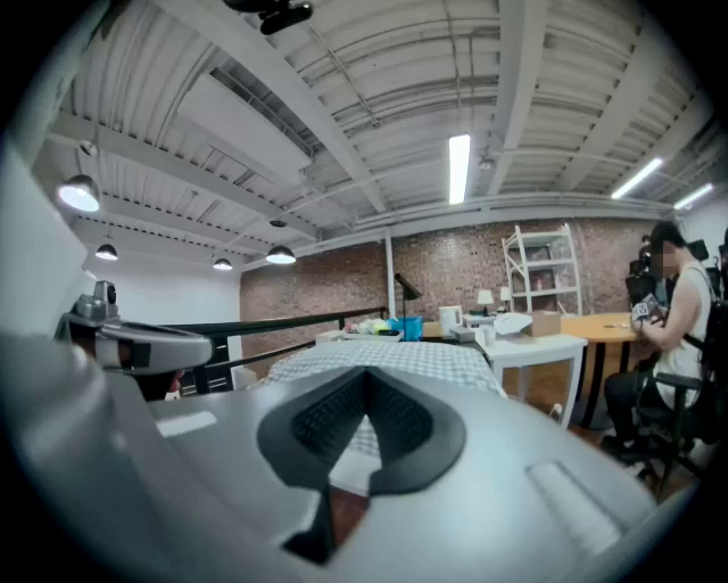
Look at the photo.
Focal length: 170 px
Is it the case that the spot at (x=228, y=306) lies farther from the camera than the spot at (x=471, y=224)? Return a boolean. True
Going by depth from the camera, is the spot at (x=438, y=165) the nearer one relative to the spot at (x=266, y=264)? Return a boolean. True
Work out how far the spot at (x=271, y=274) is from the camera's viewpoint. 5.04 meters
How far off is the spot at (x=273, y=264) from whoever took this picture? 5.05 meters
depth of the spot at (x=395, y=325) 1.29 meters
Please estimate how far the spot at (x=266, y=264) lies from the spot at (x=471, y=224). 5.79 meters
